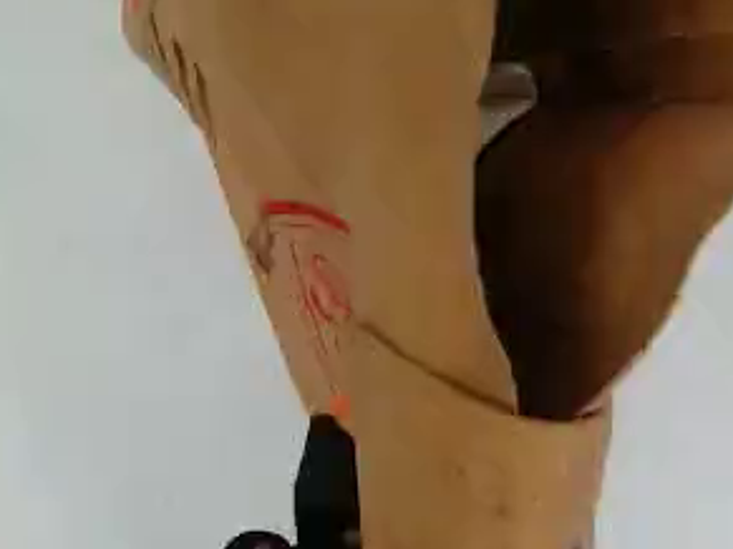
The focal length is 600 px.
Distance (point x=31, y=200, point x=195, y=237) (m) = 0.191
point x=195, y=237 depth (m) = 0.668
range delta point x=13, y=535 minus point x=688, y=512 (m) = 0.163
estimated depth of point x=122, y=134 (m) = 0.653
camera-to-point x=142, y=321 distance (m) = 0.704
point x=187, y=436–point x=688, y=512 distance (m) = 0.589
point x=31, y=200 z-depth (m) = 0.689
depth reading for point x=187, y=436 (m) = 0.733
